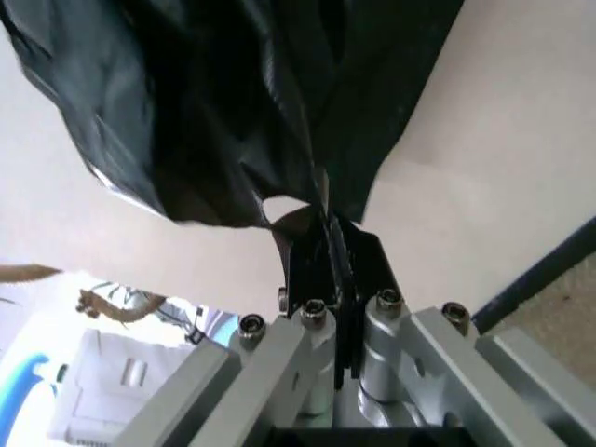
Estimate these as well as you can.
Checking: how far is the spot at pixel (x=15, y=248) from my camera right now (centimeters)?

55.5 cm

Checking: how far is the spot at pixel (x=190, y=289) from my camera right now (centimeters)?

63.3 cm

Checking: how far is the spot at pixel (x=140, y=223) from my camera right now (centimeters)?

51.0 cm

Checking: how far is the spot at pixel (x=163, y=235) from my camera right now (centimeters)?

52.4 cm

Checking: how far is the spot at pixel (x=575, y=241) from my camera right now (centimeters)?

47.4 cm

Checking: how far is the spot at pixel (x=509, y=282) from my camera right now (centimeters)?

55.4 cm

